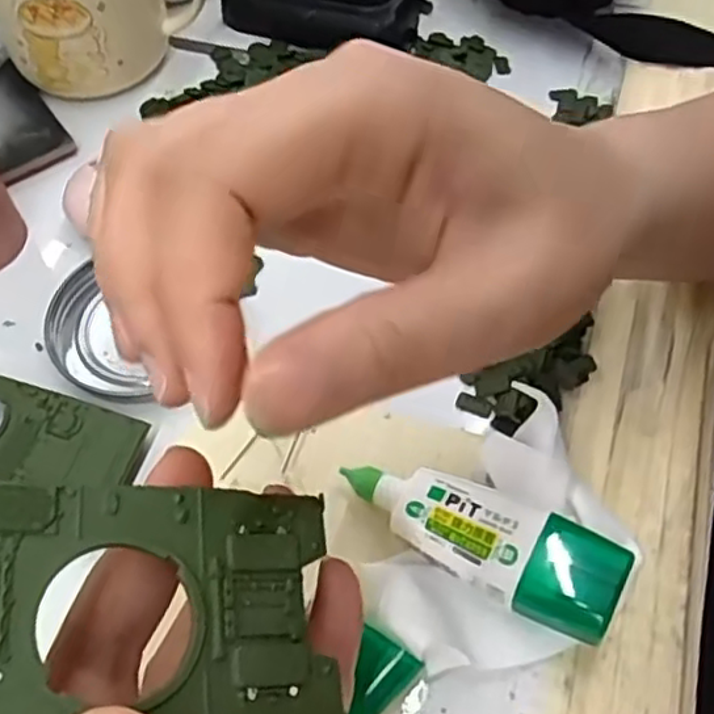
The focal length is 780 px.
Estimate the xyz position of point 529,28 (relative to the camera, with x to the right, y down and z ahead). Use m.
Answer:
(0.094, -0.179, 0.427)

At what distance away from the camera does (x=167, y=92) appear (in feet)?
1.350

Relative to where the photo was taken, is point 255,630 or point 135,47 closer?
point 255,630

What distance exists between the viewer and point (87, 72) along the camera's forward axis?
39.4 centimetres

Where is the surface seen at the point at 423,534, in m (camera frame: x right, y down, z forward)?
(0.022, 0.059, 0.260)

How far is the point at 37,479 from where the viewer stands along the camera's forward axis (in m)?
0.275

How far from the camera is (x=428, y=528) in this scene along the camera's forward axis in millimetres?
259

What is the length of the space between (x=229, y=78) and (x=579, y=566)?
12.10 inches

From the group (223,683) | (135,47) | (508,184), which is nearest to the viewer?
(223,683)

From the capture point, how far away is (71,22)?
0.371 m

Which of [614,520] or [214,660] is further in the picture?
[614,520]

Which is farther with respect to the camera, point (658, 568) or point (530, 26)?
point (530, 26)

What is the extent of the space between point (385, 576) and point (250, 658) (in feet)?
0.423

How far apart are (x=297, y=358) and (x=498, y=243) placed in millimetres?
52

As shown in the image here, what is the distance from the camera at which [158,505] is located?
0.470 feet

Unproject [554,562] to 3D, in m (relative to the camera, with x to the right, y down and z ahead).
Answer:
(0.062, 0.065, 0.249)

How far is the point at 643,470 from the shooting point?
29.1 cm

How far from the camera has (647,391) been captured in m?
0.307

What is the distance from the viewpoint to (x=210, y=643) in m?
0.136

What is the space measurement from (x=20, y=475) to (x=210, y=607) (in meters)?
0.167

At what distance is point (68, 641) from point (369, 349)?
3.23 inches

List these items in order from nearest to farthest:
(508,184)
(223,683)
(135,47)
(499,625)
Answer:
(223,683), (508,184), (499,625), (135,47)

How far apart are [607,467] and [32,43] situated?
33.3 centimetres
